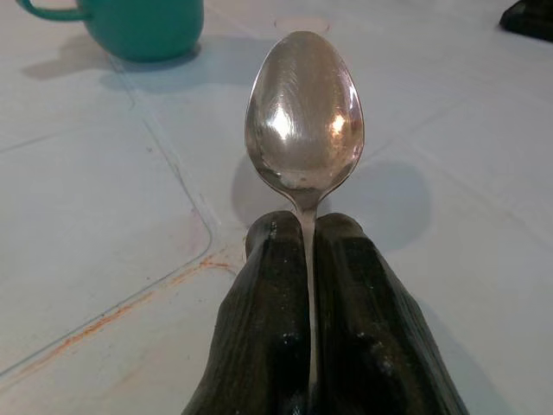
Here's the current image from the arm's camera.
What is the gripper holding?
The gripper is holding a shiny metal spoon by its handle.

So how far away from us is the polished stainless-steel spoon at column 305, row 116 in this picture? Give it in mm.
118 mm.

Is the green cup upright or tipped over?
The green cup is upright.

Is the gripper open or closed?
The gripper is closed, with its fingers pressed together.

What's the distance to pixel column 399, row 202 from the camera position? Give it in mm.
Roughly 148 mm.

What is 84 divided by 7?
84 divided by 7 is 12.

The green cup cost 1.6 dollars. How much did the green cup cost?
The green cup cost 1.6 dollars.

